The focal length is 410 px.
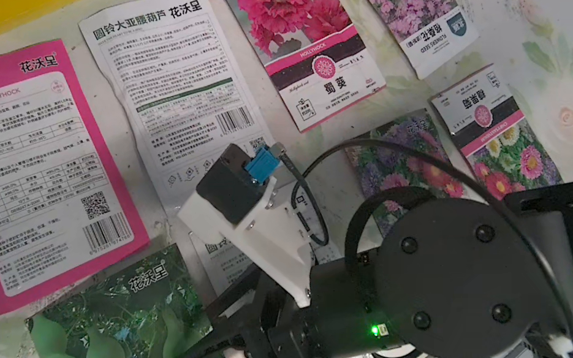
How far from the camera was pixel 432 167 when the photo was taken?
425mm

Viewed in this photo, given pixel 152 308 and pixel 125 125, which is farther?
pixel 125 125

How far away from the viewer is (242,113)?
36.8 centimetres

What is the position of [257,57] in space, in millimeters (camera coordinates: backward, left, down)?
(-389, 28, -105)

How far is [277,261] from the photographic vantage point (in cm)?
22.2

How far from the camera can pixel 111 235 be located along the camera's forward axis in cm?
30.6

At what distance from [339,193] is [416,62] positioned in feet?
0.561

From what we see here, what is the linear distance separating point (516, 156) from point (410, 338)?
1.161 feet

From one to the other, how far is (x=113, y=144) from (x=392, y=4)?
32.1cm

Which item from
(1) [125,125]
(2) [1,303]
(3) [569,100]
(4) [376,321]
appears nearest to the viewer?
(4) [376,321]

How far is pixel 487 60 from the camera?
0.491m

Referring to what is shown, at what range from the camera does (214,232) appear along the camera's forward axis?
0.728 feet

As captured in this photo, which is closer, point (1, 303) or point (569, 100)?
point (1, 303)

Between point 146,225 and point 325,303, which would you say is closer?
point 325,303

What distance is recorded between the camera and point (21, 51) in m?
0.316

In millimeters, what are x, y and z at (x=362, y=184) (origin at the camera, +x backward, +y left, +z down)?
(-393, -71, 7)

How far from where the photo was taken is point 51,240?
0.955ft

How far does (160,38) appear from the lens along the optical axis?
0.359 m

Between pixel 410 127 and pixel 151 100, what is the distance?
0.254 m

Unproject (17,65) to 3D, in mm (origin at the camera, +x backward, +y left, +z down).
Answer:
(-313, 207, -80)

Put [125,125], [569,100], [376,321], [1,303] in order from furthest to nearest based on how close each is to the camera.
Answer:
1. [569,100]
2. [125,125]
3. [1,303]
4. [376,321]

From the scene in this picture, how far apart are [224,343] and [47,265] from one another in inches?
5.46

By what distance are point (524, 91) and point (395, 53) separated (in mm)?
173
